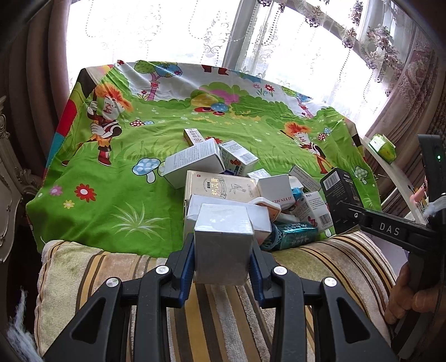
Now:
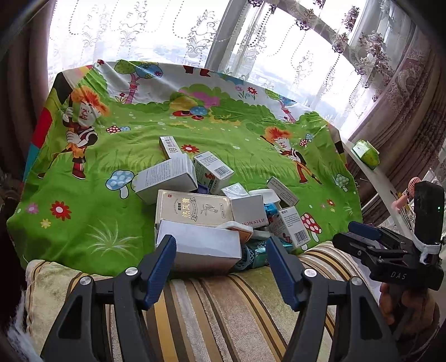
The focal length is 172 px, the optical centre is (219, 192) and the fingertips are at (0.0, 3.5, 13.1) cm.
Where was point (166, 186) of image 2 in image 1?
[195, 167]
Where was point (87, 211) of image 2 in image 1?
[113, 194]
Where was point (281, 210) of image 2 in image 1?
[305, 193]
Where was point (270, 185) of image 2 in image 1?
[293, 173]
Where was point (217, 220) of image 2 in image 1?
[245, 199]
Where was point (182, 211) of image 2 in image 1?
[212, 189]
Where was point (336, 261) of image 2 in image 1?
[361, 245]
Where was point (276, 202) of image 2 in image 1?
[299, 188]
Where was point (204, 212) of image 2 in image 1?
[233, 191]
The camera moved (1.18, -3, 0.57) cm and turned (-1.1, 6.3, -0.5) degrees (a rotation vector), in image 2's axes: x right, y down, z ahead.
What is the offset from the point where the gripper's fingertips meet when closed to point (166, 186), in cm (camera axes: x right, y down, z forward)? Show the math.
Same point in image 1: (195, 167)
Lens distortion: small
Without the rotation = (195, 167) rotated by (1.1, -6.3, 0.5) degrees = (175, 163)
Disparity in y = 163 − 186 = -23 px
Pixels from centre = 163 − 192 = -29 px
Depth = (focal length × move down − pixels from centre × move ahead) ÷ disparity = (172 × (-3) − (-29) × 0.57) ÷ (-23) = (-516 − (-16.53)) ÷ (-23) = -499.47 ÷ (-23) = 21.7 cm
Right of the camera ≈ -6.9 cm
Down from the camera ≈ -0.8 cm
Offset = (right, down, depth) − fingertips = (-6.9, -0.8, 21.7) − (0.0, 3.5, 13.1) = (-6.9, -4.3, 8.6) cm
If I closed now, would that point be between the fingertips? no
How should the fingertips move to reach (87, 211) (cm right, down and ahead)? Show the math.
Same point in image 1: (113, 194)
Lens distortion: too large to triangulate
Depth ≈ 18.9 cm
Right of the camera ≈ -18.6 cm
Down from the camera ≈ 2.7 cm
Offset = (right, down, depth) − fingertips = (-18.6, 2.7, 18.9) − (0.0, 3.5, 13.1) = (-18.6, -0.8, 5.8) cm
If I closed now, would that point be between the fingertips? no
